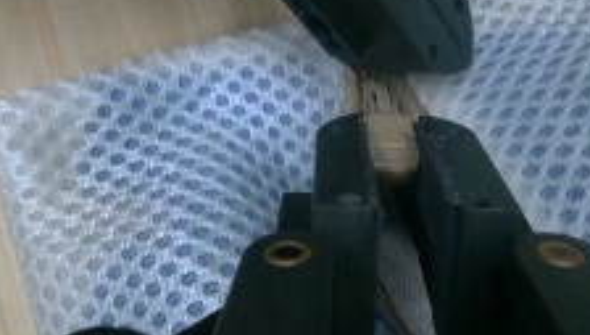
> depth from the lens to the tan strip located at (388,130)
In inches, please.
Looks like 3.7in.
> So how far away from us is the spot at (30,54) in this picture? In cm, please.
Close to 13.5cm.
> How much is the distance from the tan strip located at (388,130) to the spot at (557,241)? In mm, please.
Roughly 34mm.
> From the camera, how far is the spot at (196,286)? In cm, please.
About 9.7cm.
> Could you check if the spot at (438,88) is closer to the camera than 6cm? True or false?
false
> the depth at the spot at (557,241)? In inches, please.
The depth is 2.6in.
